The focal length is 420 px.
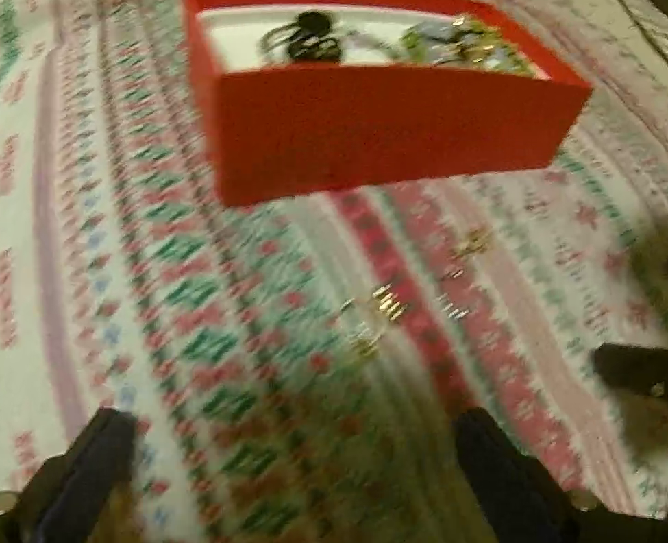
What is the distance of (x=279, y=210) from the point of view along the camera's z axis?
0.155m

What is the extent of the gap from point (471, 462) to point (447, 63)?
0.157 meters

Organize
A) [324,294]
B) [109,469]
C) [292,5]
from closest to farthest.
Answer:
[109,469] → [324,294] → [292,5]

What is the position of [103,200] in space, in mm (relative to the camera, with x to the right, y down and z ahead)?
(-85, -28, 140)

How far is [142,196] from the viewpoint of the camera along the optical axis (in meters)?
0.144

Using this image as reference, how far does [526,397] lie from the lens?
0.133m

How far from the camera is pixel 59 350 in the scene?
111 mm

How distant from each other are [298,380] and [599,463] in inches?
4.54

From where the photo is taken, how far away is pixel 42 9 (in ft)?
0.698

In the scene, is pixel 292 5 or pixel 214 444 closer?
pixel 214 444

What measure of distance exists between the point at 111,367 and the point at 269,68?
0.100m

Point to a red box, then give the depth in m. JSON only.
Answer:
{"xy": [375, 135], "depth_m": 0.149}

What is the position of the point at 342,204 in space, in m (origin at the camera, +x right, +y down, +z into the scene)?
(0.003, -0.026, 0.161)

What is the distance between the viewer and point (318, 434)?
4.48 inches

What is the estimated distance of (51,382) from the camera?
105 mm

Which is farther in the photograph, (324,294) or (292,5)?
(292,5)

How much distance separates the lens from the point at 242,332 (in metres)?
0.125

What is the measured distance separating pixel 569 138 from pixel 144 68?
10.05 inches
